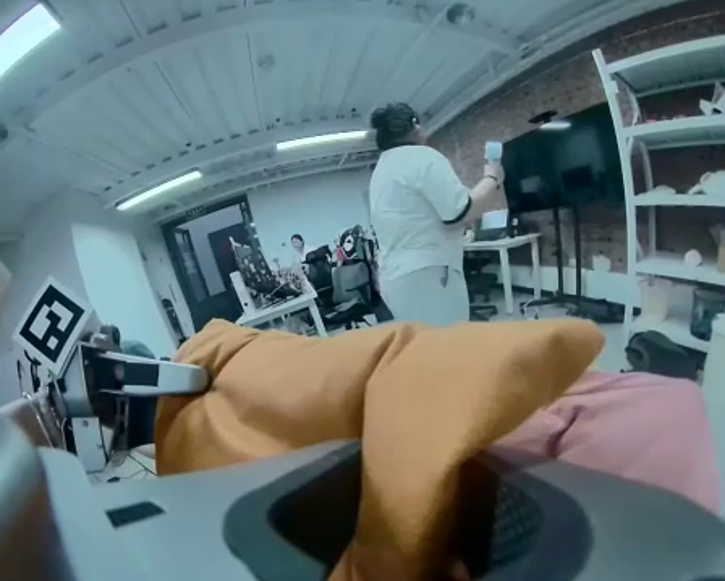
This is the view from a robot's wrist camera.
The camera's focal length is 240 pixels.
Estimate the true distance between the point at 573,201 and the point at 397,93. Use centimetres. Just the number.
259.0
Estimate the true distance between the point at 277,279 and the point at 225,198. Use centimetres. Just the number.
409.9
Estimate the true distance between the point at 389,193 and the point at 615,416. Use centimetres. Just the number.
83.9
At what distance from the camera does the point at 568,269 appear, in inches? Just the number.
72.1
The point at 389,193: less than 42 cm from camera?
nope
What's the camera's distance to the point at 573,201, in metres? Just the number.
1.452
